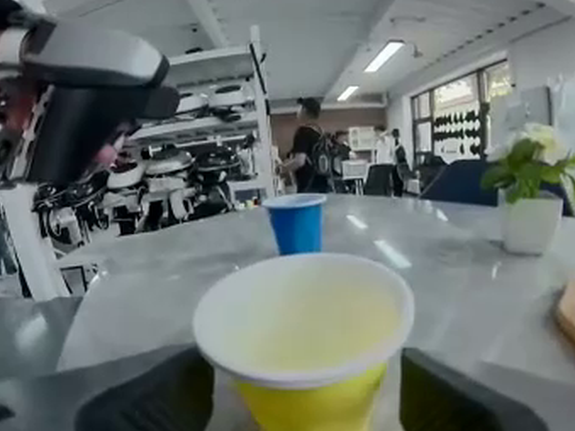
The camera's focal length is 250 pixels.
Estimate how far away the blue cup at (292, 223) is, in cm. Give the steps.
Physical size ≈ 5.4 cm
Opposite edges: (272, 226), (321, 221)
Size in pixels = √((321 − 272)² + (226 − 221)²) = 49 px
Depth = focal length × physical size / size in pixels = 250 × 5.4 / 49 = 27.6 cm
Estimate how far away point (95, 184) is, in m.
1.506
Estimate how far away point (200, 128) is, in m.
1.516
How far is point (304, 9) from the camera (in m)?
2.471
